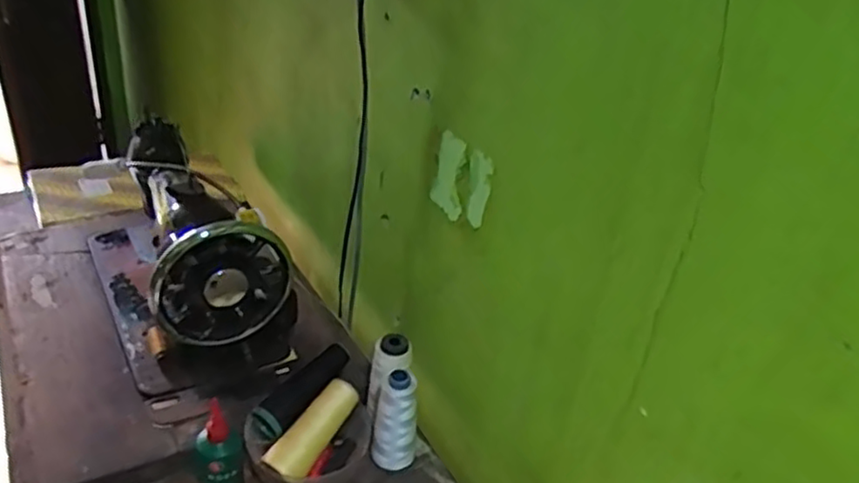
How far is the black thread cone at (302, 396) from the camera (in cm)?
69.0
